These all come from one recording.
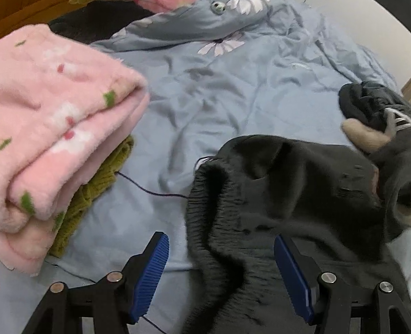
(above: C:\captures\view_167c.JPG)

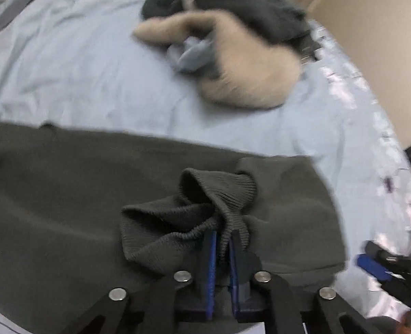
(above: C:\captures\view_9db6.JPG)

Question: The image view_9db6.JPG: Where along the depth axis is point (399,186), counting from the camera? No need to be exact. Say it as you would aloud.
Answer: Fifty-three centimetres

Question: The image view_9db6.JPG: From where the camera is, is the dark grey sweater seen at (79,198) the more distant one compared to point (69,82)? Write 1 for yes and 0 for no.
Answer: 0

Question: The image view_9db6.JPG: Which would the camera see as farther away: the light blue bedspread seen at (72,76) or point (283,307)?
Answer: The light blue bedspread seen at (72,76)

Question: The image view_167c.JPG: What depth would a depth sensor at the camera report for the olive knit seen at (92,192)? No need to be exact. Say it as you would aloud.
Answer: Twenty centimetres

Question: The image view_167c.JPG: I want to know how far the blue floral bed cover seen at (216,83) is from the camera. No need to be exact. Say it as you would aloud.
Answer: Thirty-two centimetres

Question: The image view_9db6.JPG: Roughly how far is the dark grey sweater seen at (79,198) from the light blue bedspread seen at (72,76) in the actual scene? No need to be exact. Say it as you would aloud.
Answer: Twenty centimetres

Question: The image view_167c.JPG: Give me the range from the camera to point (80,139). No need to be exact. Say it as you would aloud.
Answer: Twelve centimetres

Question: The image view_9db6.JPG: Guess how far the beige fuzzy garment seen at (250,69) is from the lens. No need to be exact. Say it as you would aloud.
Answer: Twenty-seven centimetres

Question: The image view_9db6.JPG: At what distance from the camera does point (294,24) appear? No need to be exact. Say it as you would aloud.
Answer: Thirty-one centimetres

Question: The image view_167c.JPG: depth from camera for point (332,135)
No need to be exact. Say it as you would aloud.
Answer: Thirty-six centimetres

